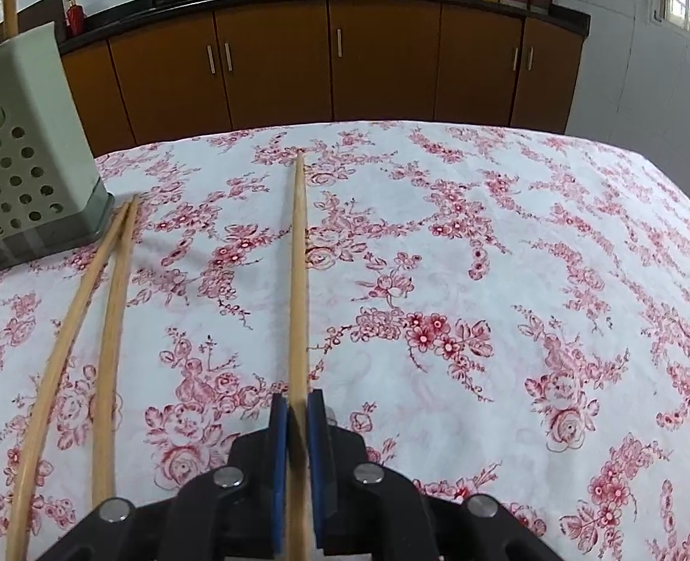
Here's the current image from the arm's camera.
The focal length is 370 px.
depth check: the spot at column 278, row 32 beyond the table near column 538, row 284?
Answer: Yes.
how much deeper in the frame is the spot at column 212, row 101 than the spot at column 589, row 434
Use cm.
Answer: The spot at column 212, row 101 is 102.1 cm farther back.
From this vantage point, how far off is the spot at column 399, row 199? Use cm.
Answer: Approximately 22.5 cm.
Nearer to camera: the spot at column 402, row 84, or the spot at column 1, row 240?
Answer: Closer: the spot at column 1, row 240
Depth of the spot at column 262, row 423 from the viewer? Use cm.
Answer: Somewhere near 12.1 cm.
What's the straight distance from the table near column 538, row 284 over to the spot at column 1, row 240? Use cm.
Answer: I get 33.2 cm.
